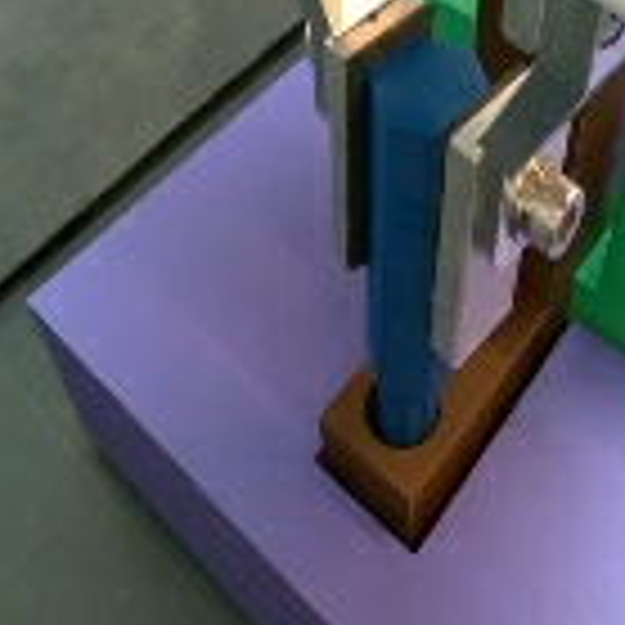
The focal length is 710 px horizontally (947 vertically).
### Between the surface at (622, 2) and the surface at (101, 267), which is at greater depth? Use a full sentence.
For the surface at (622, 2) versus the surface at (101, 267), the deeper object is the surface at (101, 267).

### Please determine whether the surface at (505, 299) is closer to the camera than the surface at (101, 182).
Yes.

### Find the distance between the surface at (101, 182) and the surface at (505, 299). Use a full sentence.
From the surface at (101, 182) to the surface at (505, 299) it is 22.9 cm.

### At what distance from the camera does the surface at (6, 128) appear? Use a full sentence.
The range from the camera to the surface at (6, 128) is 30.9 cm.

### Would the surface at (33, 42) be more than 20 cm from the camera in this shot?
Yes.

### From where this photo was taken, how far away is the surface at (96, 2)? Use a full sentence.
By my estimate, the surface at (96, 2) is 33.2 cm from the camera.

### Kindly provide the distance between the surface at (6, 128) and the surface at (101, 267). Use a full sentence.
The Euclidean distance from the surface at (6, 128) to the surface at (101, 267) measures 11.1 cm.

